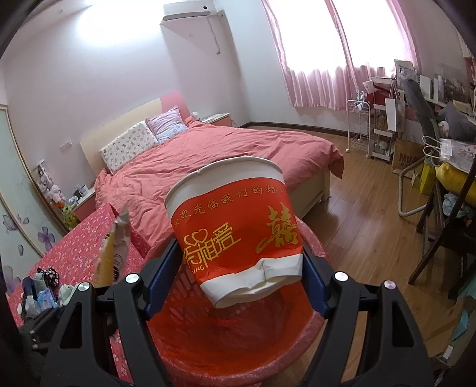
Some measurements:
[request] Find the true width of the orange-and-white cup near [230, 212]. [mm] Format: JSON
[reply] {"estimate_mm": 65}
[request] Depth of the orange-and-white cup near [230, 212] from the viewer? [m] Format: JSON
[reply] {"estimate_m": 0.096}
